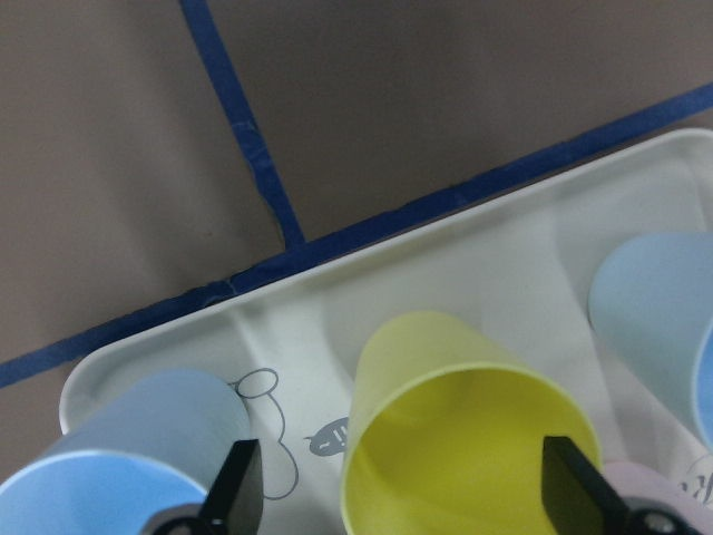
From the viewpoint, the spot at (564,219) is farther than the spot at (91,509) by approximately 4.3 centimetres.
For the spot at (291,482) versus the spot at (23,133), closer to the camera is the spot at (23,133).
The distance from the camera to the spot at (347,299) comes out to 22.0 centimetres.
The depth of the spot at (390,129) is 20.9 centimetres.
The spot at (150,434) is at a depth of 15.8 centimetres.
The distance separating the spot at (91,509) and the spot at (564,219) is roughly 20.9 centimetres.
